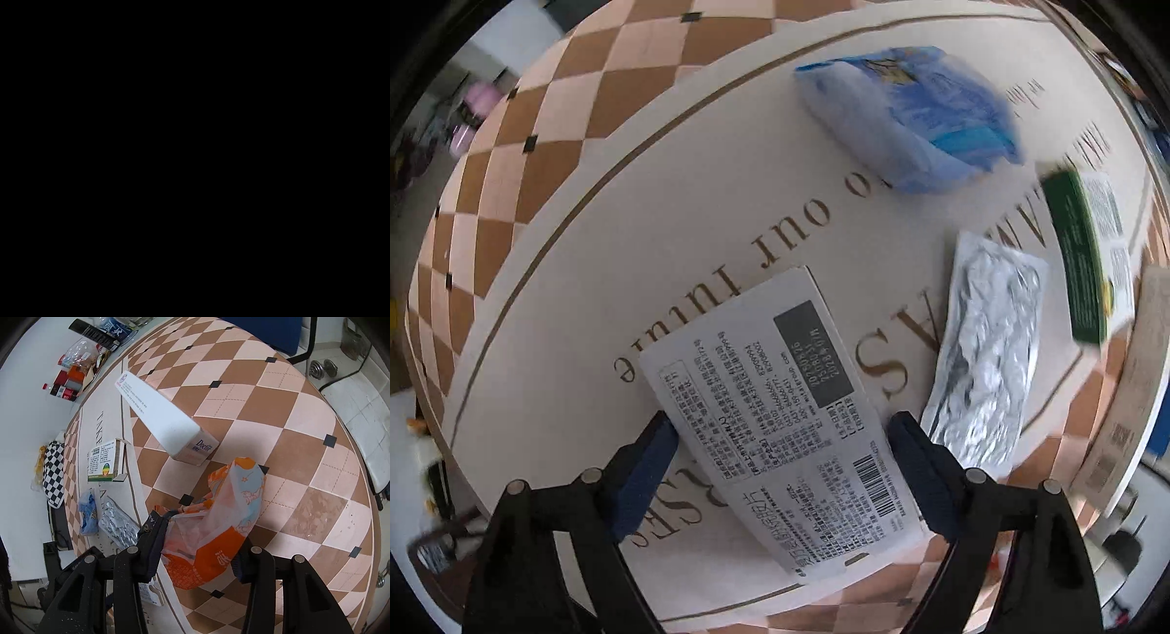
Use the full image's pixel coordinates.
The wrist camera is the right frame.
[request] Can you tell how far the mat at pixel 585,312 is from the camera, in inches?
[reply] around 4.7 inches
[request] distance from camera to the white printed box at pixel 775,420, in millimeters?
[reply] around 101 millimeters
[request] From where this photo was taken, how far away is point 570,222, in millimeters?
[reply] around 115 millimeters
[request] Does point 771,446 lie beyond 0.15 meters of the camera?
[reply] nope
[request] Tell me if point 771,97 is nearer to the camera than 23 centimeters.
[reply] yep
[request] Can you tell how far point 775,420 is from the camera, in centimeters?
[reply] around 10.1 centimeters
